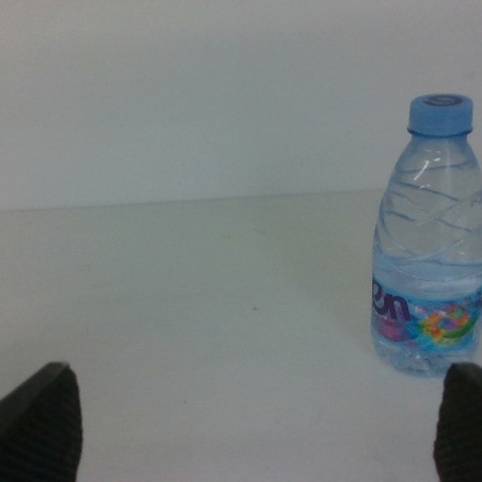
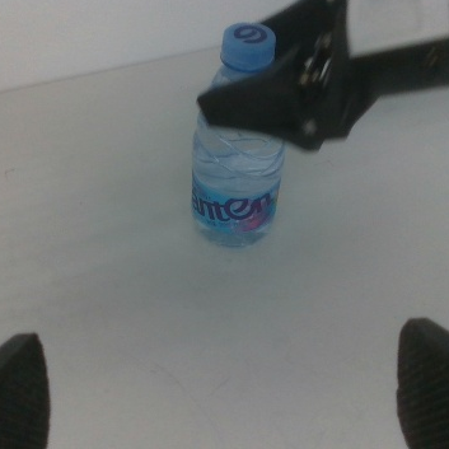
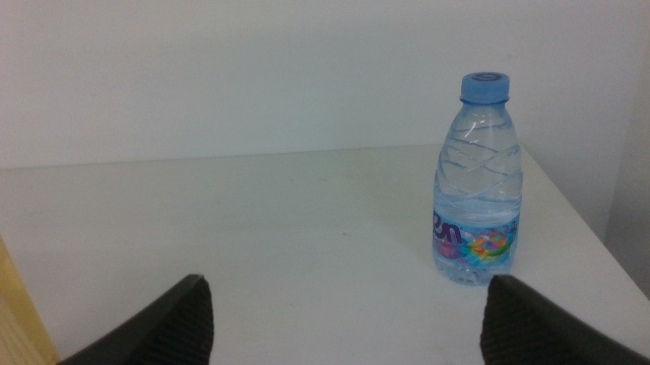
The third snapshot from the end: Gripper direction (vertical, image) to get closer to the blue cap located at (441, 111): up.
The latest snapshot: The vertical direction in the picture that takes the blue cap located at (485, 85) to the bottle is down.
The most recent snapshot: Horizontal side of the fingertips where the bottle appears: right
